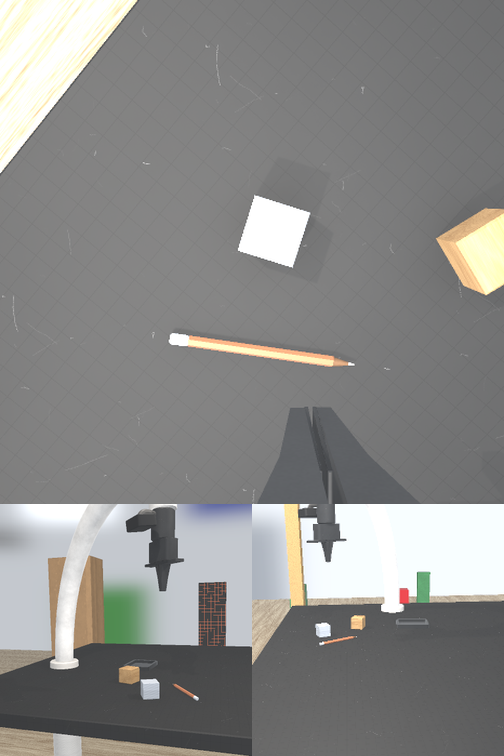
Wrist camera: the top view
| forward distance from the jaw tips along the approach axis to the pencil | 218 millimetres |
| finger alignment to the cube at [274, 232] | Left 4 millimetres, up 34 millimetres |
| camera depth of the cube at [274, 232] | 312 millimetres |
| left or right from the gripper to the pencil | Left |
